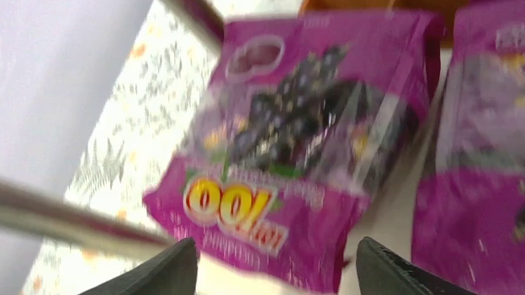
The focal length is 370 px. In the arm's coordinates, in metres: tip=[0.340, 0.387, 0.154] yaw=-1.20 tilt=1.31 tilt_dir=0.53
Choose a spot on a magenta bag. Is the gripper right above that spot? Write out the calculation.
Magenta bag: at (311, 111)
Spot straight below the gripper: (302, 259)
Gap right in the picture ≈ 0.014 m
Gap up in the picture ≈ 0.069 m
Picture right, in the arm's axes = (cos(yaw), sin(yaw)) = (cos(-1.20), sin(-1.20)) = (0.362, -0.932)
Picture up, in the arm's axes = (-sin(yaw), cos(yaw)) = (0.932, 0.362)
Move = gap right · picture right + gap up · picture up = 0.014 · (0.362, -0.932) + 0.069 · (0.932, 0.362) = (0.069, 0.012) m
Goal = tip + move = (0.340, 0.387) + (0.069, 0.012) = (0.409, 0.399) m
Distance to move = √(0.069² + 0.012²) = 0.070 m
Lined up (within 0.02 m)? 0.070 ≥ 0.02, so no
